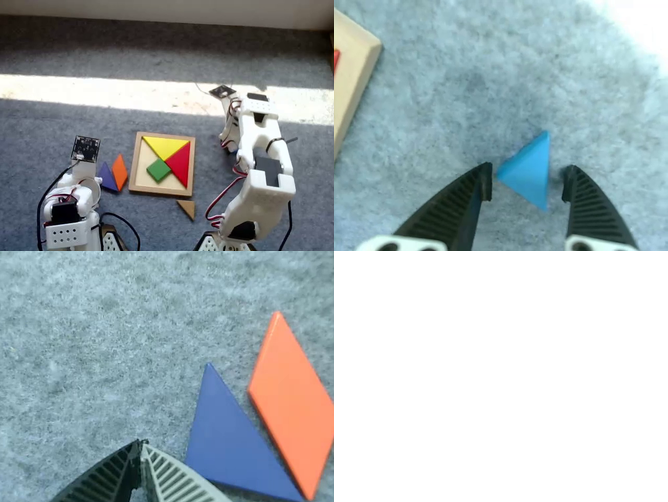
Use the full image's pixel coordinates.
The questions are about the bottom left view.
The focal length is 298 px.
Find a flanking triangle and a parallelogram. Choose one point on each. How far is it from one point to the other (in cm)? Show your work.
Flanking triangle: pixel (230, 443), depth: about 11.7 cm
Parallelogram: pixel (294, 402), depth: about 11.5 cm
Difference across the image: about 2.8 cm
Depth difference = 11.7 - 11.5 = 0.2 cm
Total distance = sqrt(difference across the image^2 + depth difference^2) = sqrt(2.8^2 + 0.2^2) = 2.8 cm
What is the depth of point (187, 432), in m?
0.129
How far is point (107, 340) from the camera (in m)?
0.136
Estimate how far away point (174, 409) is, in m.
0.130
